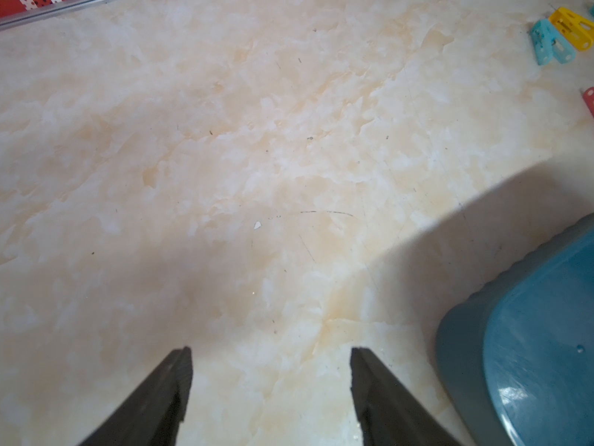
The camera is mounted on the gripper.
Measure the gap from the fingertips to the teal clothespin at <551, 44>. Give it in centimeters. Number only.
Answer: 43.7
